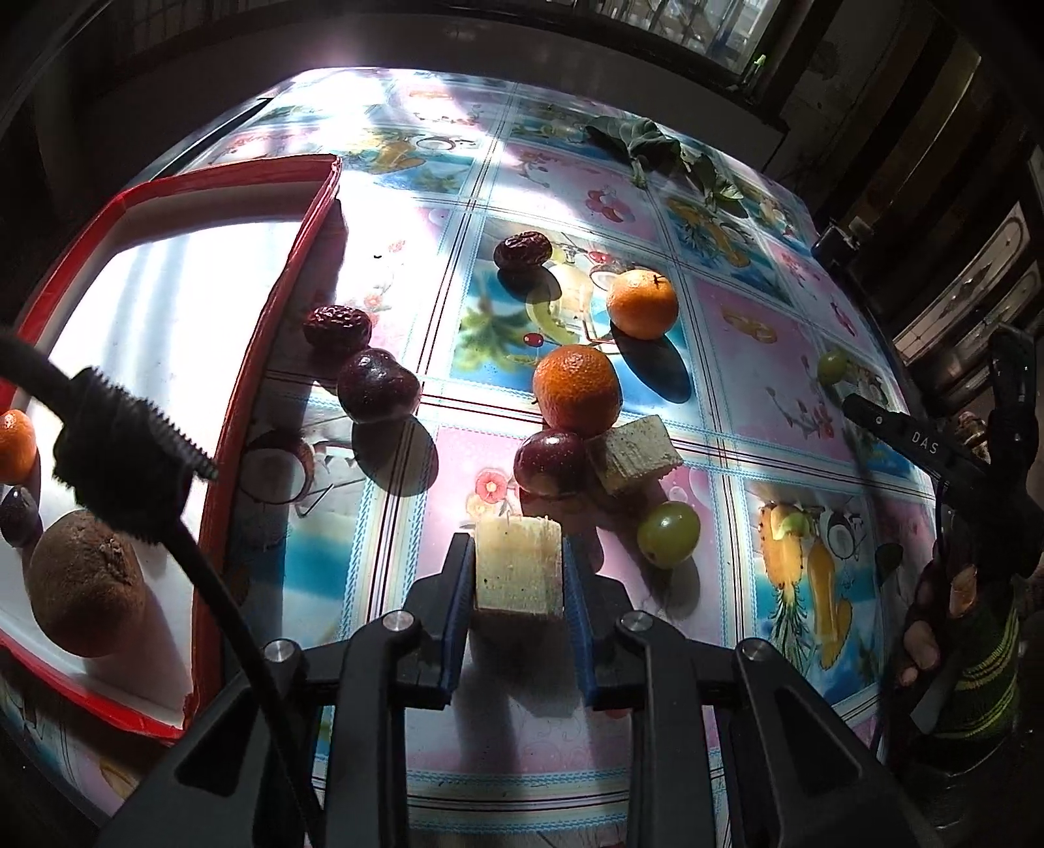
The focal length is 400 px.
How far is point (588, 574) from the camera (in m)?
0.097
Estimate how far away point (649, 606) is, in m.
0.137
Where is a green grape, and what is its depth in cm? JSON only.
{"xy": [669, 534], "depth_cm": 13.2}
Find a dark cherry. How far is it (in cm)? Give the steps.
Pixel: (549, 460)
Edge pixels: (513, 463), (586, 463)
Size in pixels = 586 - 513 = 73 px
True size ≈ 2.4 cm
Depth = focal length × true size / size in pixels = 400 × 2.4 / 73 = 13.2 cm
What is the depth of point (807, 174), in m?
0.912
